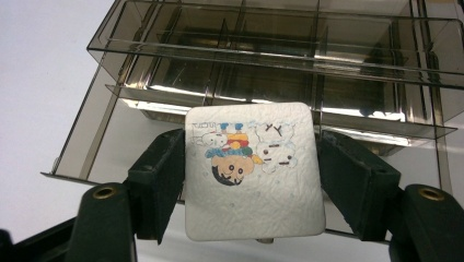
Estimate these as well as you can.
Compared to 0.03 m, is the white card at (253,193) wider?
Yes
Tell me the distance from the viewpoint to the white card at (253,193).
About 0.089 m
